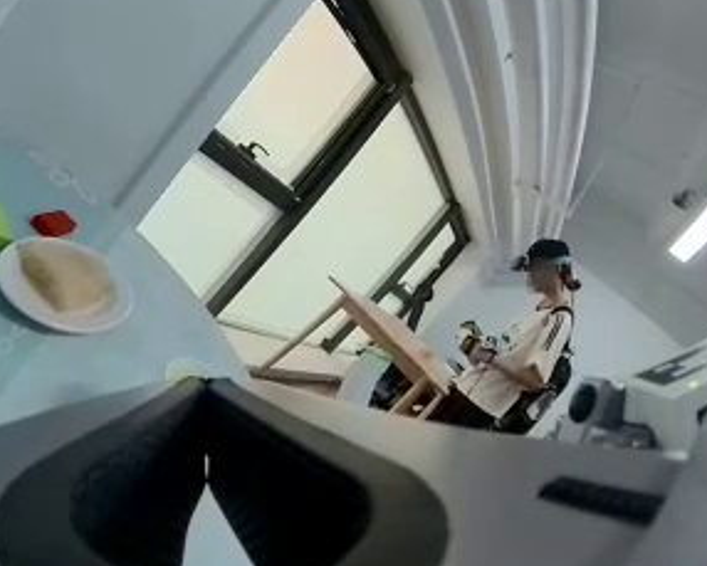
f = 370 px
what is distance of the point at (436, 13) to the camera 4.3 ft
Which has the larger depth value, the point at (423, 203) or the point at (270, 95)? the point at (423, 203)
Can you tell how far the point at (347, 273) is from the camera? 9.3 ft
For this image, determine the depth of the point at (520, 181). 8.8 ft
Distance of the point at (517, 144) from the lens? 7.3 ft
